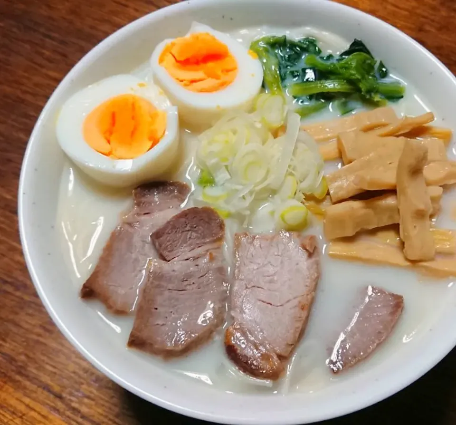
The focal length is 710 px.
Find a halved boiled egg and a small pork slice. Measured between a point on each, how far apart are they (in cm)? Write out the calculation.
Halved boiled egg: at (120, 130), depth: about 28.9 cm
Small pork slice: at (270, 299), depth: about 27.2 cm
Offset across the image: about 9.0 cm
Depth offset = 28.9 - 27.2 = 1.7 cm
Total distance = sqrt(offset across the image^2 + depth offset^2) = sqrt(9.0^2 + 1.7^2) = 9.2 cm
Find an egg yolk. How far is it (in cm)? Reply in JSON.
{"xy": [124, 127], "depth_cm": 29.0}
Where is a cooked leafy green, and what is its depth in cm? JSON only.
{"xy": [324, 73], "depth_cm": 31.9}
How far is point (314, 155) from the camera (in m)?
0.291
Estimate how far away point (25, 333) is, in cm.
30.6
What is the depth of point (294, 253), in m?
0.279
